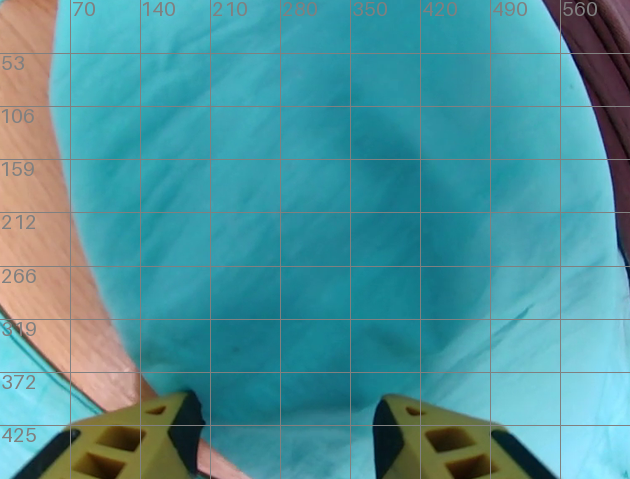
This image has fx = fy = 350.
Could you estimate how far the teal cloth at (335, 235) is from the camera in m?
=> 0.097 metres.
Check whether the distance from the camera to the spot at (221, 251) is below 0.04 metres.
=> No.
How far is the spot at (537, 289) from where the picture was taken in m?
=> 0.112 metres.
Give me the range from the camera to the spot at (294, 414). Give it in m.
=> 0.095 metres.
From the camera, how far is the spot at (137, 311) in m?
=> 0.088 metres.
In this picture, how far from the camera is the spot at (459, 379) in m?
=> 0.107 metres.
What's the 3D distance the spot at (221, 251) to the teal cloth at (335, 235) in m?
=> 0.031 metres.
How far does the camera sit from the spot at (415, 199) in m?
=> 0.101 metres.
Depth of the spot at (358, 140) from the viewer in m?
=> 0.098 metres.
